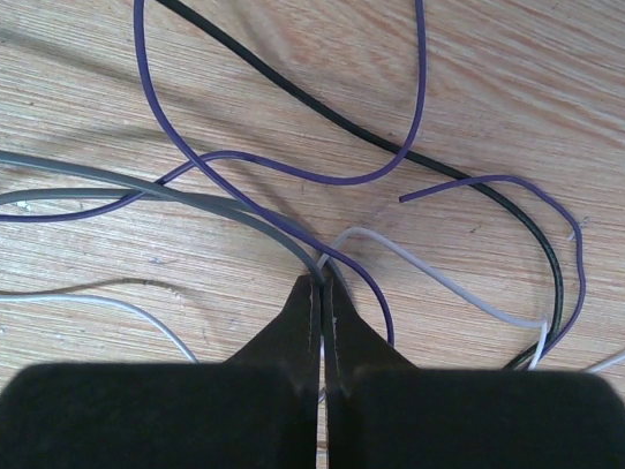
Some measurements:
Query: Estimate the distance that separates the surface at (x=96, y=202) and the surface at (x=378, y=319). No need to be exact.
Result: 99 millimeters.
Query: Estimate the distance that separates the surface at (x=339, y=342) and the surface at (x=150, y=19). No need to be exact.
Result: 89 millimeters.
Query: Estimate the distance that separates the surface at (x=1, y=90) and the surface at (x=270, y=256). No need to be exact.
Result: 83 millimeters.
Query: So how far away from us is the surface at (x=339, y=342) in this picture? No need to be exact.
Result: 88 millimeters.
